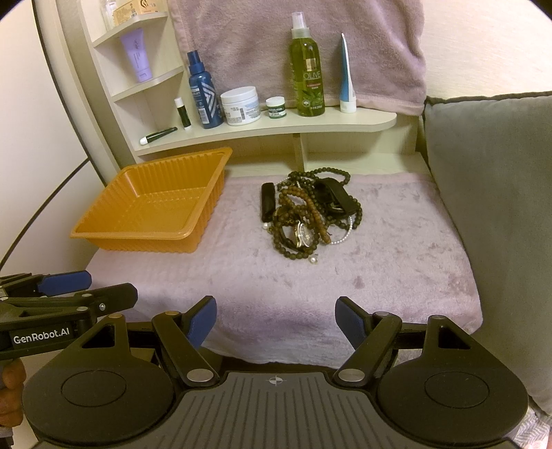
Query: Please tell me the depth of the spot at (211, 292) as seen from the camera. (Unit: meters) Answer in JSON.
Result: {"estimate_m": 0.309}
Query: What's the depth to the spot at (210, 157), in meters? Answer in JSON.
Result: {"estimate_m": 0.437}
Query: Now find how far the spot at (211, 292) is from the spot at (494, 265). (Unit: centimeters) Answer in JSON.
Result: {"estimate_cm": 34.8}
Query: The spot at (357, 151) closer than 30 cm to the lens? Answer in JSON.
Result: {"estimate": false}
